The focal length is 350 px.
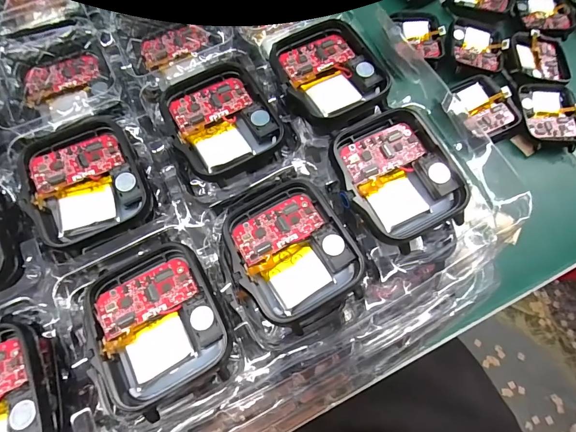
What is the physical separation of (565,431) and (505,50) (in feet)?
3.379

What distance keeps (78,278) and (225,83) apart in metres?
0.089

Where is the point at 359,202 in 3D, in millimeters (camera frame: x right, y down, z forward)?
(23, -4, 112)

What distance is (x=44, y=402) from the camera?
9.9 cm

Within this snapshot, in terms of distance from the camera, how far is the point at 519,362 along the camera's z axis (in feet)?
2.916

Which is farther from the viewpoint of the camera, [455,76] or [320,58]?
[455,76]

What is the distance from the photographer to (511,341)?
35.66 inches

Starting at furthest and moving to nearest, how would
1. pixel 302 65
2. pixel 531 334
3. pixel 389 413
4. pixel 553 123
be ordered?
pixel 531 334 > pixel 389 413 > pixel 553 123 > pixel 302 65

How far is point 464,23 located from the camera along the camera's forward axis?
0.809 feet

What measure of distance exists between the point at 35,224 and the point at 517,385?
1091mm

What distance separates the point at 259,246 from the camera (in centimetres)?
11.7

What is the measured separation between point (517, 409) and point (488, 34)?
0.963m

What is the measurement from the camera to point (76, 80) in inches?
6.02

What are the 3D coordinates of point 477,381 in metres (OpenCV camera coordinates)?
(0.145, 0.127, 0.264)

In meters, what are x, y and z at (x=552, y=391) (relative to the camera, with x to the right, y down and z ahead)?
(0.666, 0.442, 0.870)

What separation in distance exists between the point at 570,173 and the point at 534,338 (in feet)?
3.034

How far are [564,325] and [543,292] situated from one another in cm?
9.3

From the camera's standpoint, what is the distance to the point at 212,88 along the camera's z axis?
5.36 inches

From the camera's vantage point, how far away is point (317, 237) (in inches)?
4.60

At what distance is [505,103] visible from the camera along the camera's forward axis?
21.9 centimetres

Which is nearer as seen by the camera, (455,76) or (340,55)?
(340,55)

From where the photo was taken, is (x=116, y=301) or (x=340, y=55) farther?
(x=340, y=55)

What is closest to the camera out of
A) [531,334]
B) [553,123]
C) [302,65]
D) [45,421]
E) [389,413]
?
[45,421]
